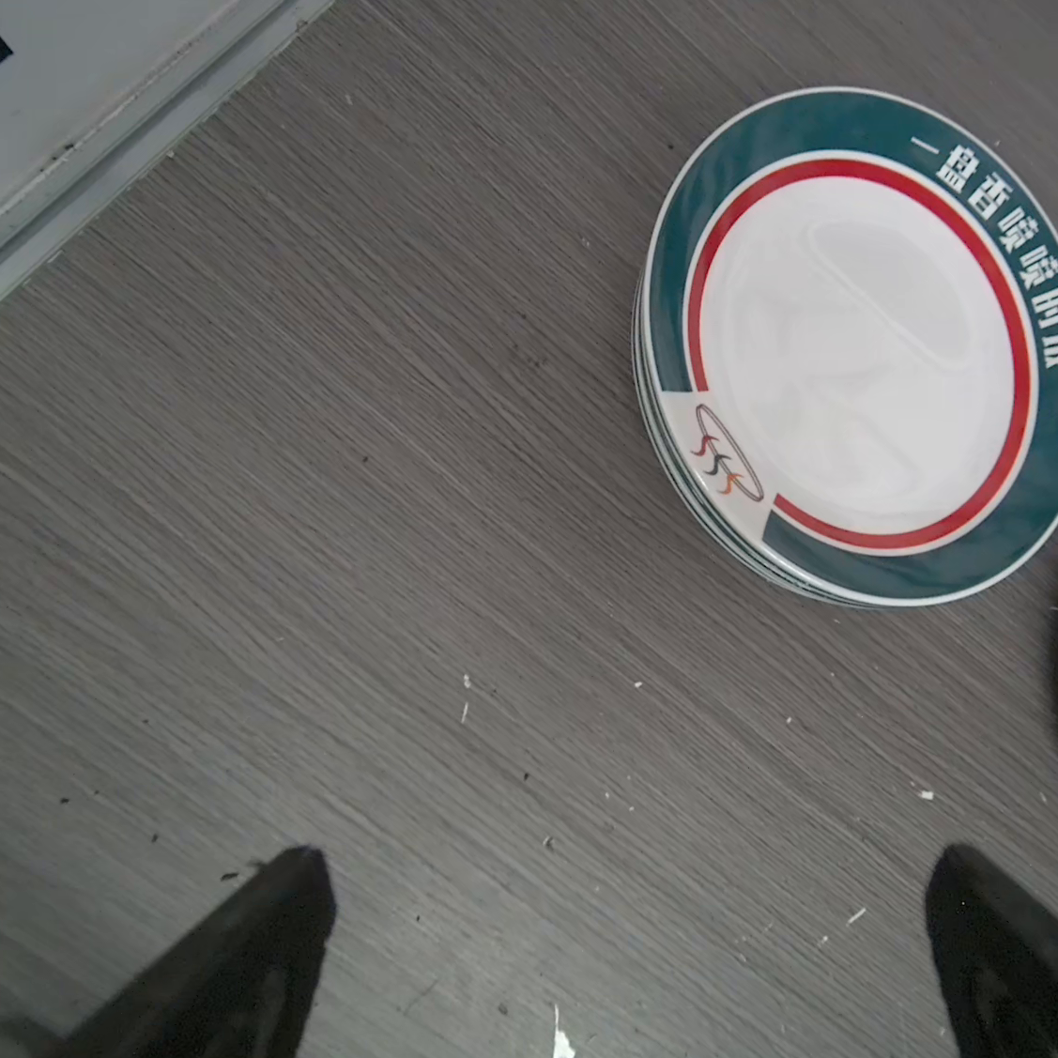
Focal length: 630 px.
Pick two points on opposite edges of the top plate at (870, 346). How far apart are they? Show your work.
True span: about 20.0 cm
Edge pixels: (802, 91), (937, 601)
Span in the image = sqrt((937 - 802)^2 + (601 - 91)^2) = 528 px
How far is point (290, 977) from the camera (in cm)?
8.2
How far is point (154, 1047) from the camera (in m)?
0.07
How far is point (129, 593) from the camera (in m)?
0.23
